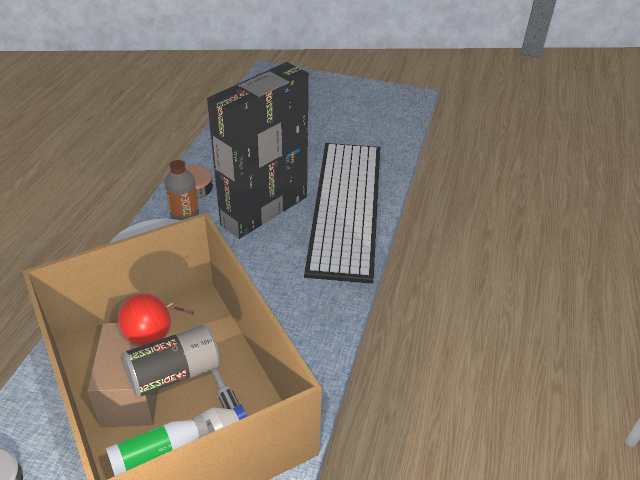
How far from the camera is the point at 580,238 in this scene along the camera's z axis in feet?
7.644

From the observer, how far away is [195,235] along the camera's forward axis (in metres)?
1.125

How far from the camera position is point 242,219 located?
1292 millimetres

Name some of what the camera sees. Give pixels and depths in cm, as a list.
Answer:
- can (171, 360): 90.6 cm

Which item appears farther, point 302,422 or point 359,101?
point 359,101

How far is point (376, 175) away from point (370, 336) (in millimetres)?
678

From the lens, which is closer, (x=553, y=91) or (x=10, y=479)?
(x=10, y=479)

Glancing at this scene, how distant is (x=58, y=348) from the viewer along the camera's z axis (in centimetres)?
110.4

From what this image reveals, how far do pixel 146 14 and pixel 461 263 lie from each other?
1.988 metres

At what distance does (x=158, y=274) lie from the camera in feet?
3.733

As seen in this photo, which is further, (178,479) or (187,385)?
(187,385)

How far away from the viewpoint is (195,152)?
153.2 cm

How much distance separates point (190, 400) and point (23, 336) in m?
1.136

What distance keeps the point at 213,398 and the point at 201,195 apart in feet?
1.656

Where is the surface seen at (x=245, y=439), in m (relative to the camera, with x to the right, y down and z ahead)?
(-0.096, 0.256, 0.845)

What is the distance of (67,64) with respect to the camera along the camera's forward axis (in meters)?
3.160

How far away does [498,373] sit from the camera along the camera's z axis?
74.54 inches

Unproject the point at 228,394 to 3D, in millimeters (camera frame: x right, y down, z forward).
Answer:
(-142, 239, 1019)
